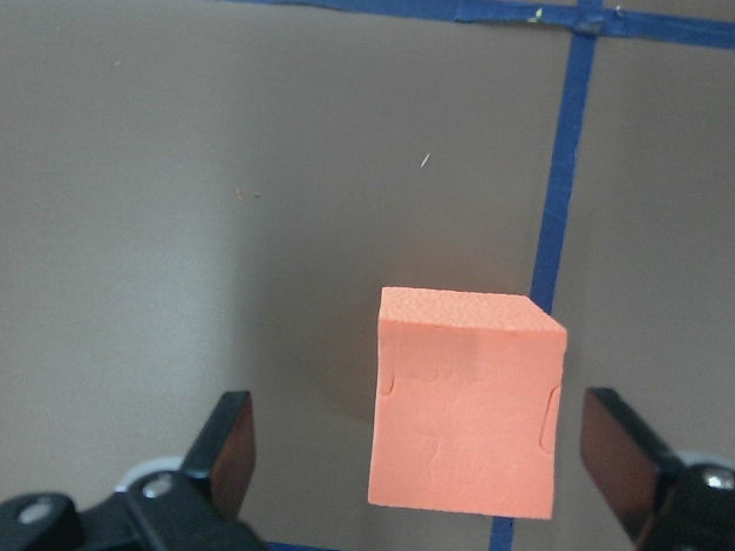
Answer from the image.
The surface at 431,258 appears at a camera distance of 9 in.
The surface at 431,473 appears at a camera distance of 7 in.
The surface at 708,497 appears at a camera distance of 4 in.
